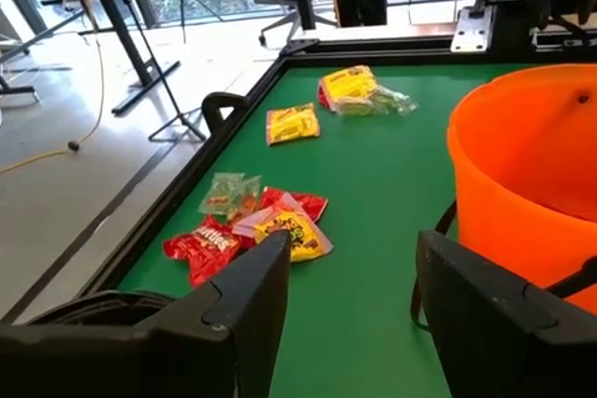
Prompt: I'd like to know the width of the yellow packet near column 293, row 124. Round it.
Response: 7 centimeters.

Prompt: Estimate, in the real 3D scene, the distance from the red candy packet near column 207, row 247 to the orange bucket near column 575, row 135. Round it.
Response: 34 centimeters.

